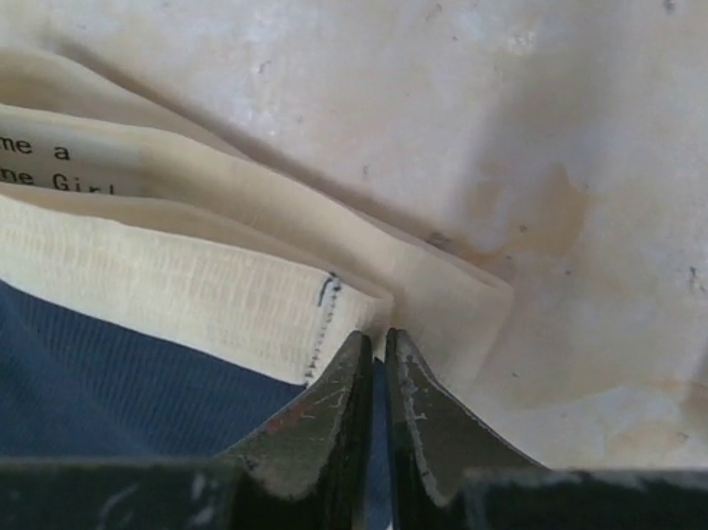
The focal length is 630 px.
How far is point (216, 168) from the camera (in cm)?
15.1
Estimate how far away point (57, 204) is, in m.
0.141
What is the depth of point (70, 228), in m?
0.142
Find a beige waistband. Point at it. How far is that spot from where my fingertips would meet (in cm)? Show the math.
Where the fingertips would meet: at (379, 343), depth ≈ 14.9 cm
Beige waistband: at (109, 208), depth ≈ 14.3 cm
Forward = object depth - fingertip depth = 14.3 - 14.9 = -0.6 cm
Right of the fingertips ≈ -6.2 cm
Down from the fingertips ≈ -3.2 cm
Total distance = sqrt(forward^2 + right^2 + down^2) = sqrt((-0.6)^2 + (-6.2)^2 + (-3.2)^2) = 7.0 cm
